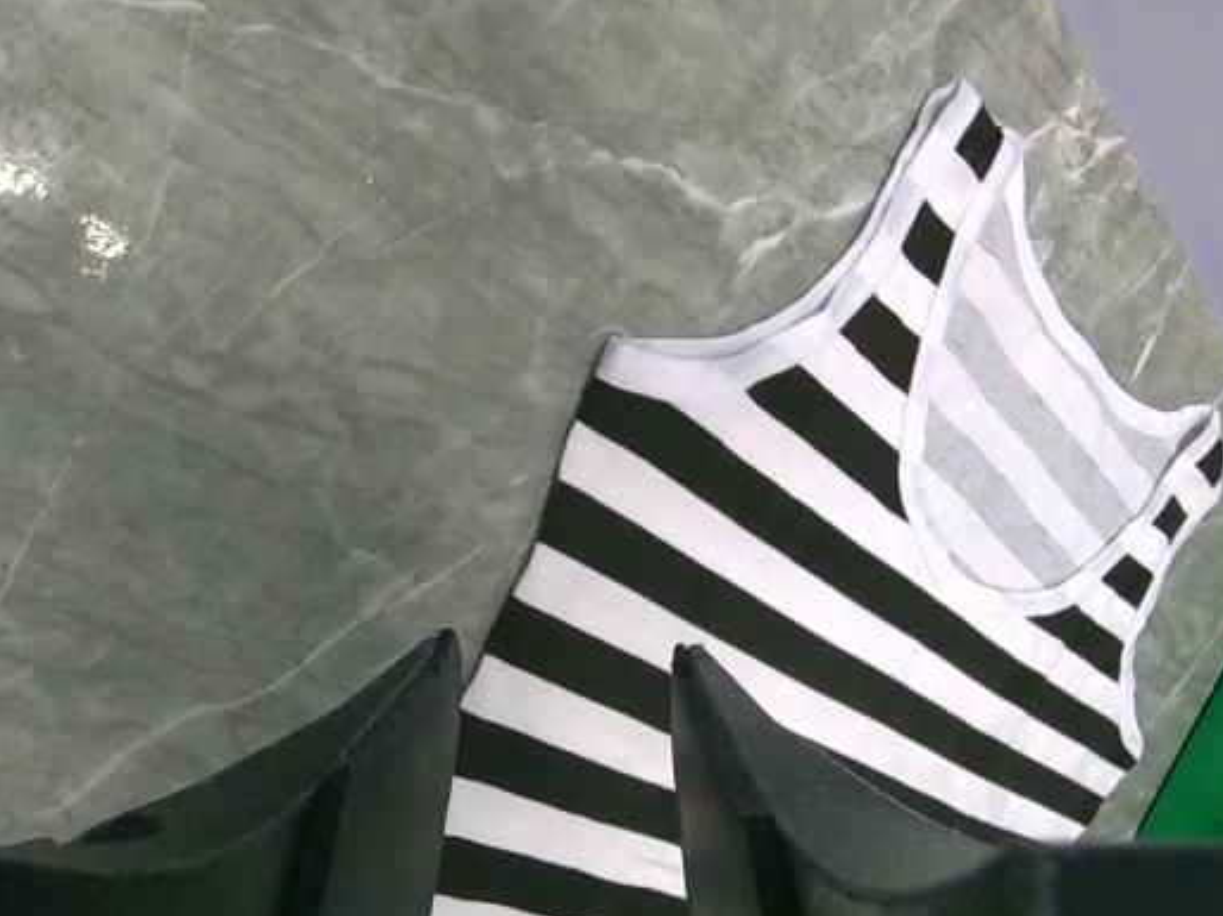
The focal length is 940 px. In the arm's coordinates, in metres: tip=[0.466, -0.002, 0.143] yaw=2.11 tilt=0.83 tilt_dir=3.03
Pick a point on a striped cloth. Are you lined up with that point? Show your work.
Striped cloth: pixel (893, 496)
Spot straight below the gripper: (326, 515)
Error right in the picture ≈ 0.222 m
Error up in the picture ≈ -0.015 m, after correcting for the viewing angle (in raw pixels, the point is above the landing spot)
Picture right, in the arm's axes = (cos(yaw), sin(yaw)) = (cos(2.11), sin(2.11)) = (-0.513, 0.858)
Picture up, in the arm's axes = (-sin(yaw), cos(yaw)) = (-0.858, -0.513)
Move = error right × picture right + error up × picture up = 0.222 × (-0.513, 0.858) + (-0.015) × (-0.858, -0.513) = (-0.101, 0.198) m
Goal = tip + move = (0.466, -0.002) + (-0.101, 0.198) = (0.365, 0.196) m
Distance to move = √((-0.101)² + 0.198²) = 0.222 m
Lined up (within 0.02 m)? 0.222 ≥ 0.02, so no
